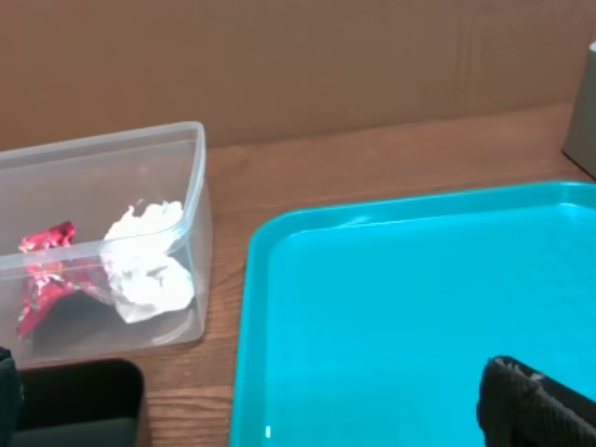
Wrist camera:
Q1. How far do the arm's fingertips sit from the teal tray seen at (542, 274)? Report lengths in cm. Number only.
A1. 31.2

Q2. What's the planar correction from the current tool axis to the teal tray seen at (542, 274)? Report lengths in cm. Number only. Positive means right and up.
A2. 20.2, -11.8

